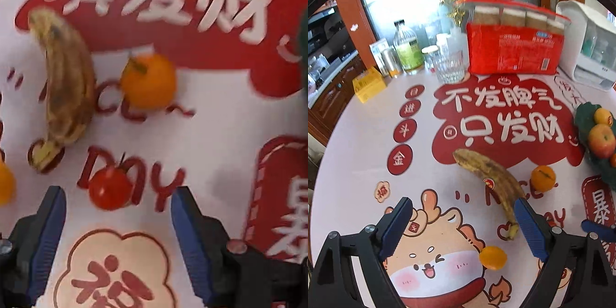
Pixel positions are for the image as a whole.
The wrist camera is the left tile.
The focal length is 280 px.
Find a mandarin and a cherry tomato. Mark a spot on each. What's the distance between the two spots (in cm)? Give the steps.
Mandarin: at (148, 81), depth ≈ 17.8 cm
Cherry tomato: at (109, 187), depth ≈ 16.3 cm
Gap in the image plane ≈ 7.0 cm
Depth gap = 17.8 − 16.3 = 1.5 cm
Distance = √(gap in the image plane² + depth gap²) = √(7.0² + 1.5²) = 7.2 cm
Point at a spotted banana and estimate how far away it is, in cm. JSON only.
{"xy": [67, 80], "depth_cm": 18.9}
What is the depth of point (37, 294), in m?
0.07
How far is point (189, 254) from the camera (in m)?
0.08
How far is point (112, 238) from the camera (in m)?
0.17
